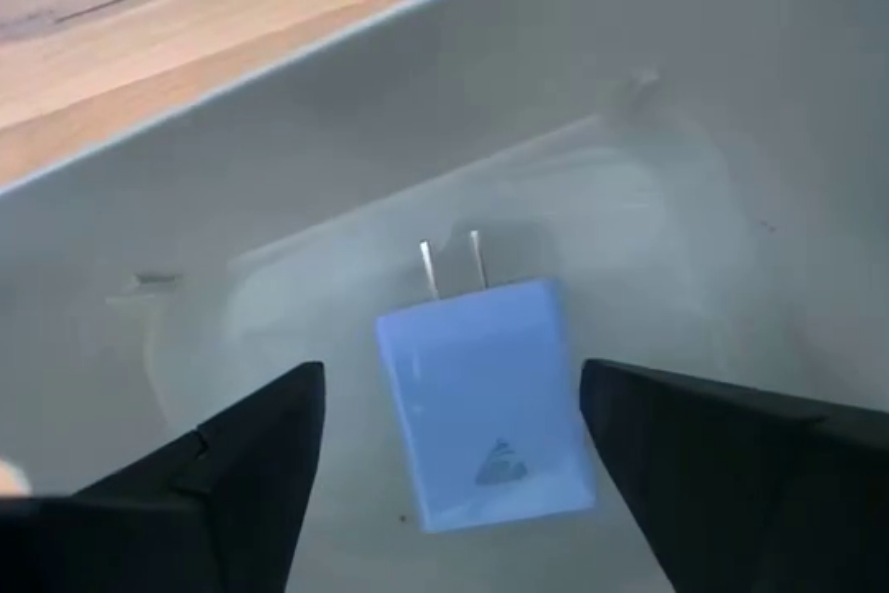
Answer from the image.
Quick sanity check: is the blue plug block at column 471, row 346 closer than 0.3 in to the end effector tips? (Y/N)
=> N
